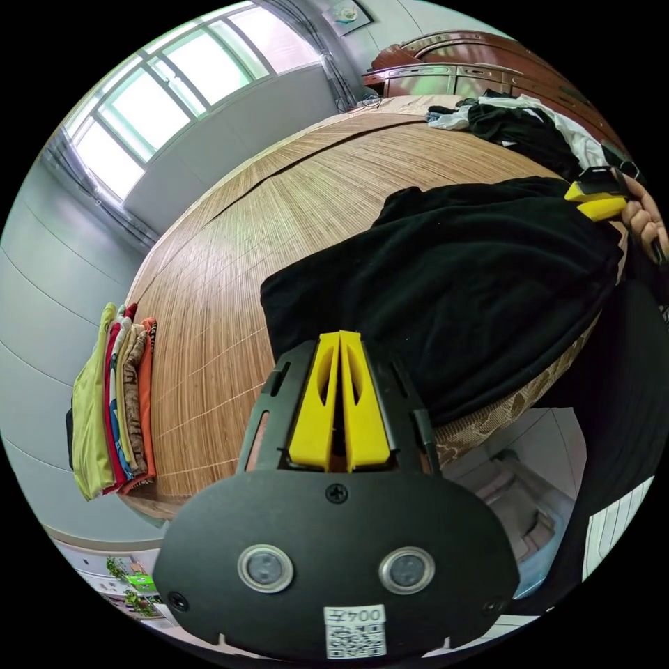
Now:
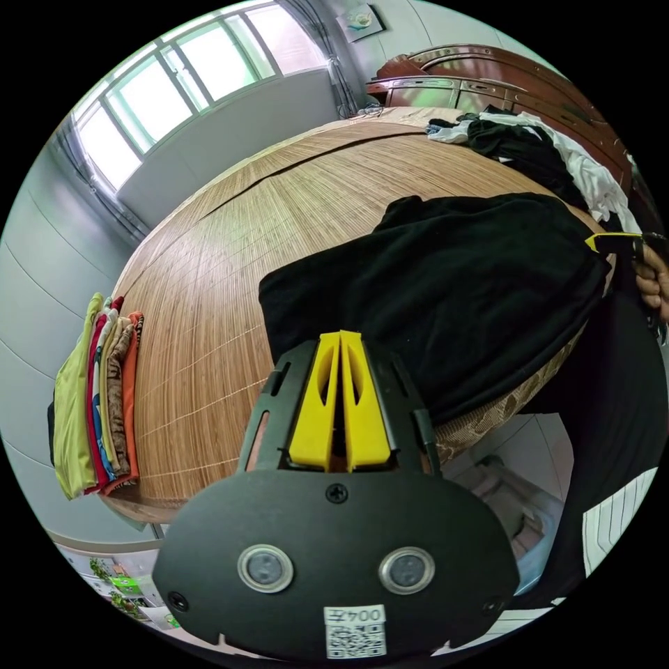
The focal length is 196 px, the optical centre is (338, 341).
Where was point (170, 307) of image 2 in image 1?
[181, 312]
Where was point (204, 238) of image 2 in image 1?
[210, 242]
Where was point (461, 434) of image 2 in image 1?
[465, 435]
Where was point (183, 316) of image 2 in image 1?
[193, 320]
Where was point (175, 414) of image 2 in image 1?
[188, 415]
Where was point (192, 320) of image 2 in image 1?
[202, 325]
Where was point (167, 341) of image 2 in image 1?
[179, 345]
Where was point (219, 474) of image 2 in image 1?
[228, 472]
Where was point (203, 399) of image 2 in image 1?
[213, 400]
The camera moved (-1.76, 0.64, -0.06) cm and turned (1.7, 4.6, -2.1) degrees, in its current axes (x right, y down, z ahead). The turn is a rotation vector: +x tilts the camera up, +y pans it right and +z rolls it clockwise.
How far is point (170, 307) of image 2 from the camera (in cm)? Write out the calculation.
Match in image 1: (181, 312)
Lens distortion: too large to triangulate
Depth by eye: about 36.7 cm
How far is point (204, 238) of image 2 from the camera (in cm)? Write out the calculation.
Match in image 1: (210, 242)
Lens distortion: too large to triangulate
Depth by eye: about 47.7 cm
